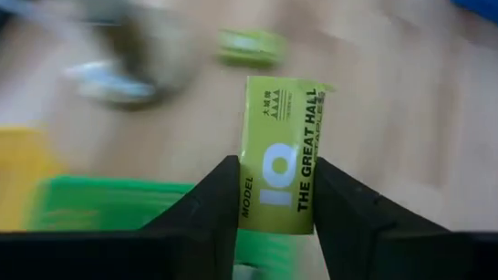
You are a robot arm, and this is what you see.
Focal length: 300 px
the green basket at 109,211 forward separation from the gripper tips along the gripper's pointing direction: 7.4 centimetres
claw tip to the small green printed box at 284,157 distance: 1.6 centimetres
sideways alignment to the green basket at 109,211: 10.7 centimetres to the left
